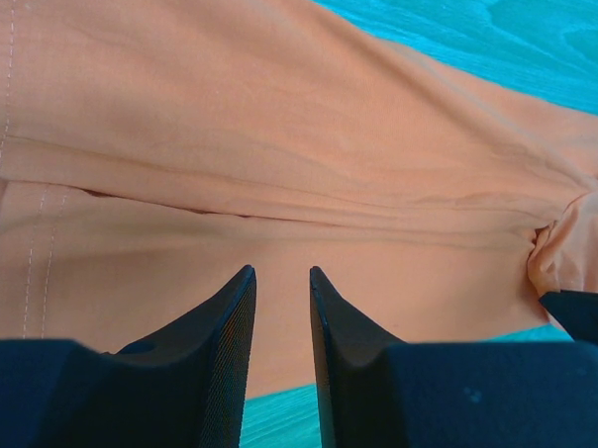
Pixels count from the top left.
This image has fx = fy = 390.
Compute the depth of the orange t-shirt at [275, 132] in camera coordinates. (Unit: cm) Answer in JSON.
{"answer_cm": 19.9}
Compute the depth of the surface at [185, 259] in camera coordinates. (Unit: cm) Answer in JSON.
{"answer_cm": 18.6}
Compute the depth of the surface at [416, 37] in camera coordinates. (Unit: cm) Answer in JSON.
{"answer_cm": 23.8}
Compute the depth of the surface at [136, 180] in camera coordinates. (Unit: cm) Answer in JSON.
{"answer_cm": 16.7}
Compute the depth of the surface at [274, 76] in camera coordinates. (Unit: cm) Answer in JSON.
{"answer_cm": 19.3}
Compute the depth of the surface at [418, 140] in camera coordinates. (Unit: cm) Answer in JSON.
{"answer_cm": 25.5}
